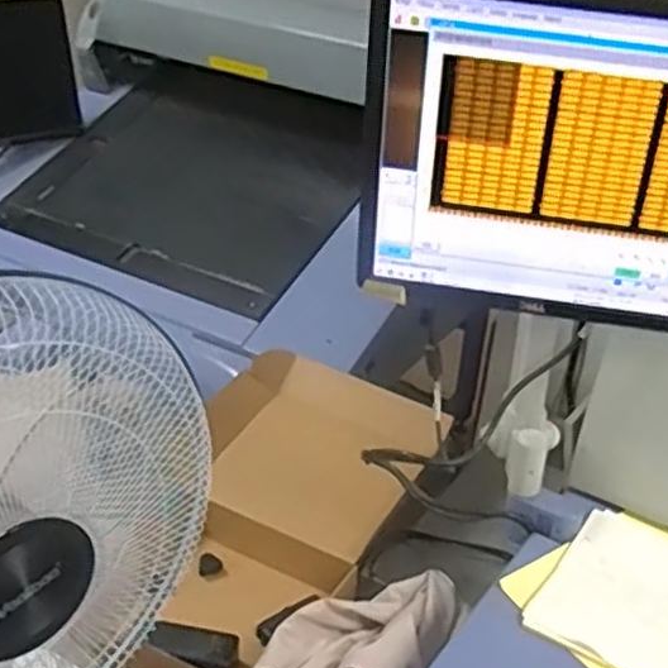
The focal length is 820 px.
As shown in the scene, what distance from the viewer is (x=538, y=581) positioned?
0.878m

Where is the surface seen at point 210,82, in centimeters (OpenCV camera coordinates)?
(-28.2, -58.2, 204.3)

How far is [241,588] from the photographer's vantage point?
122.1cm

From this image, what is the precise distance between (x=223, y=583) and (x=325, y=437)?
12.37 inches

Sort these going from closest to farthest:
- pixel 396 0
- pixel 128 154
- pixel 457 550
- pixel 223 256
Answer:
pixel 396 0, pixel 457 550, pixel 223 256, pixel 128 154

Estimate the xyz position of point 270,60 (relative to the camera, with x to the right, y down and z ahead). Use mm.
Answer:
(-146, -649, 2076)

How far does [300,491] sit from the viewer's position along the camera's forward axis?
1.405m

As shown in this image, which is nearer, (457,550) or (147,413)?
(147,413)

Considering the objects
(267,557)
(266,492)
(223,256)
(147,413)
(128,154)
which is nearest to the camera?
(147,413)

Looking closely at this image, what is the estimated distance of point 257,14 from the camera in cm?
206.6

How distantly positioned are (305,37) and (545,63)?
1.375m

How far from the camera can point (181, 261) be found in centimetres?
174.7

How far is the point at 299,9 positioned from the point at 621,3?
1462mm

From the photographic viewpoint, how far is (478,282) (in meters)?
0.844

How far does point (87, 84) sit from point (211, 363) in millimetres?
988

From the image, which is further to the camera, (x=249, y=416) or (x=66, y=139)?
(x=66, y=139)

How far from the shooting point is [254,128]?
1966 millimetres

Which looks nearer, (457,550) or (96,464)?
(96,464)

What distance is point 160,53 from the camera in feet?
6.938

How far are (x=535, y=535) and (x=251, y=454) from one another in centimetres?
59.7

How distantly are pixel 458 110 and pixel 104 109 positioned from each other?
1.604 meters

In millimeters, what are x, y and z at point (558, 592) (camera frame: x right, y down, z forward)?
(246, 283, 859)

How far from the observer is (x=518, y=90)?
759 mm
